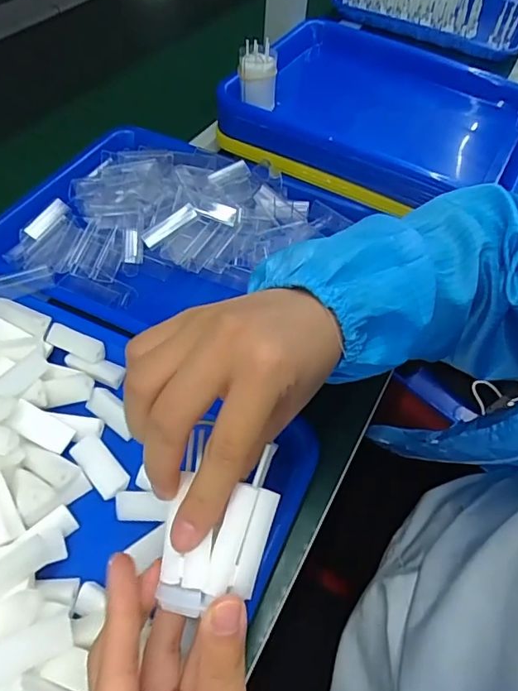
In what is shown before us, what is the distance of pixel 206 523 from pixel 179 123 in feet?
3.407

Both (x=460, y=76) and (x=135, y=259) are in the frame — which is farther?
(x=460, y=76)

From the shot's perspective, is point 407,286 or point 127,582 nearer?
point 127,582

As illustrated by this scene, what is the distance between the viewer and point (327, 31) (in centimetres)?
60.9

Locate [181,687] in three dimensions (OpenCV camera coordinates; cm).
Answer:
(-3.6, 15.9, 24.5)

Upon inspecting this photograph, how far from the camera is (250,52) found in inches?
19.92

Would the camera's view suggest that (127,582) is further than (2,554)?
No

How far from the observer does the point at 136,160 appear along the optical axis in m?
0.498

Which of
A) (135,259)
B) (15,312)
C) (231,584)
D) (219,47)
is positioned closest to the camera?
(231,584)

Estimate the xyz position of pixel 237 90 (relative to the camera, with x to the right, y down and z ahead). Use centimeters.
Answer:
(-2.3, -27.7, 52.1)

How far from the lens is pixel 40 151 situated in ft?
4.002

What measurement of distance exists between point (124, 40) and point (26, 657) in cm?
100.4

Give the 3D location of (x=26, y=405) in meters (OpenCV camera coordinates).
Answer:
(-0.164, 0.041, 0.358)

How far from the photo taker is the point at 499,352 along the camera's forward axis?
1.276 ft

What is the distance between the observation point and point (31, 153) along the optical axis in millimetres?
1224

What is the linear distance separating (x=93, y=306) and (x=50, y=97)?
929 millimetres

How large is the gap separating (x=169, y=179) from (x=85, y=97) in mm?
768

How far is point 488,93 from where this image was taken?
58.5 centimetres

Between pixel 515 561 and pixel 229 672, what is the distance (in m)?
0.168

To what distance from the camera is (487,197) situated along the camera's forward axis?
34.9cm

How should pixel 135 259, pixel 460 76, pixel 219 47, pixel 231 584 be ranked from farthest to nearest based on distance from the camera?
pixel 219 47, pixel 460 76, pixel 135 259, pixel 231 584

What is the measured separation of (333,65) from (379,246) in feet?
1.458

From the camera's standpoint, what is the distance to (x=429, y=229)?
0.334 meters
